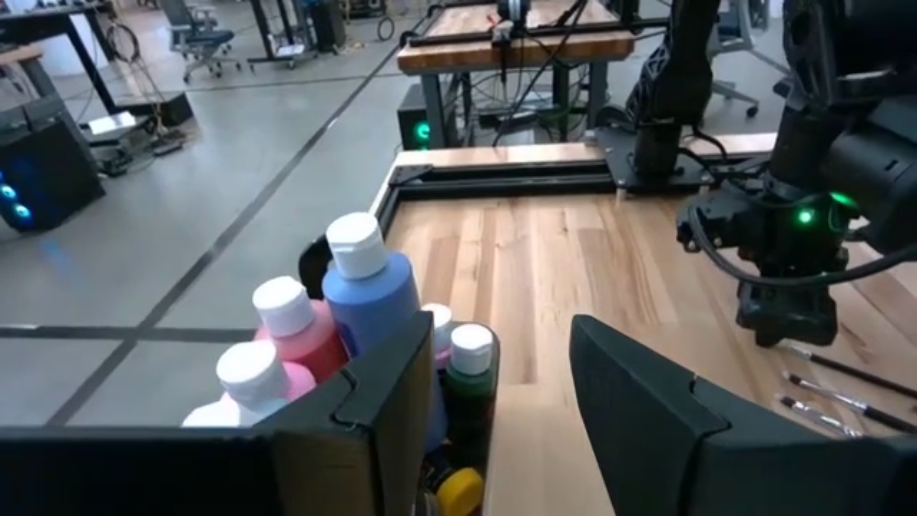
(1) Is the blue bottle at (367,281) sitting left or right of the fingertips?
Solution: left
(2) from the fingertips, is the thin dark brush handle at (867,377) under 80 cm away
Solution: yes
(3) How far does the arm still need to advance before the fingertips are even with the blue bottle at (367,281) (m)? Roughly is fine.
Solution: 0.13 m
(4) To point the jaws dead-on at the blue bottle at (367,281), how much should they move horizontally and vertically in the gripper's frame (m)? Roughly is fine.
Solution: 0.06 m left and 0.04 m down
